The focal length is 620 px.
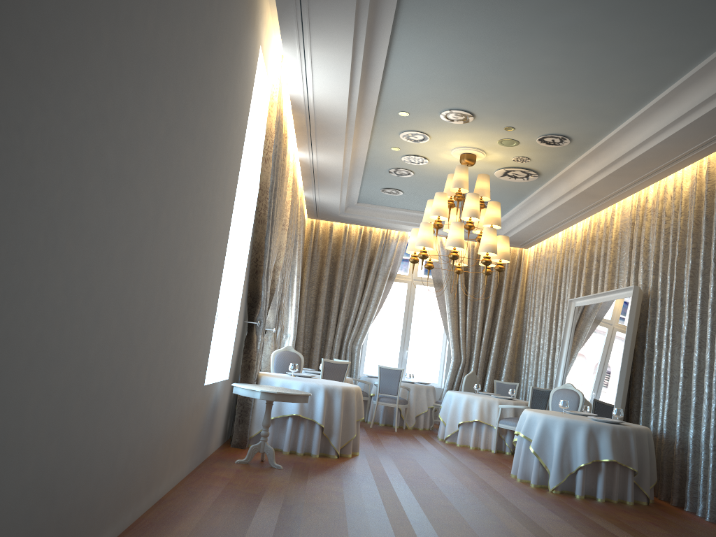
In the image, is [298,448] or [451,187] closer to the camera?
[298,448]

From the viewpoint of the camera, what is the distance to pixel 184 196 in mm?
4027

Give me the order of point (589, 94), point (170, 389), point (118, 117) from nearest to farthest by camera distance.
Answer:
point (118, 117) < point (170, 389) < point (589, 94)

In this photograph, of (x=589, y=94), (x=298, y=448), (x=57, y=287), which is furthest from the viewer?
(x=298, y=448)

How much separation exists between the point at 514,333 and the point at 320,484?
28.5 ft

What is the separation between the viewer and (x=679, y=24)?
524 centimetres

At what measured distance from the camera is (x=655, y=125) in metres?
6.99

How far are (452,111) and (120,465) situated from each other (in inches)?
224

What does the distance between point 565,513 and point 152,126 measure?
5.07 metres

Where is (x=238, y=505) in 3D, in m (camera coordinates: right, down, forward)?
(-0.88, 1.76, 4.60)

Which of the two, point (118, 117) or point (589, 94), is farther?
point (589, 94)

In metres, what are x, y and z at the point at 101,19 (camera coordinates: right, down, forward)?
(-1.01, -0.97, 2.43)

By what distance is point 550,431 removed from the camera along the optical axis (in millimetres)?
7183

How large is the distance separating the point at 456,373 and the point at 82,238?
11.5m

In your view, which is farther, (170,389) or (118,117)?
(170,389)

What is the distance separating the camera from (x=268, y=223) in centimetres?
733

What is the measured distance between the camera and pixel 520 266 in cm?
1397

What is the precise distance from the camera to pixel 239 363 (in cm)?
764

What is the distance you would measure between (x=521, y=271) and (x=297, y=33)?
30.7 ft

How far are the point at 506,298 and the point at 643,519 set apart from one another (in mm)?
7767

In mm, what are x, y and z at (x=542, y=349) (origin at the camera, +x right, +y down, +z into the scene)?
(3667, 1621, 12342)

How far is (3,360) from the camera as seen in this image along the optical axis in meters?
2.05

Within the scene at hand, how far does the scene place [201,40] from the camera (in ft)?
12.8
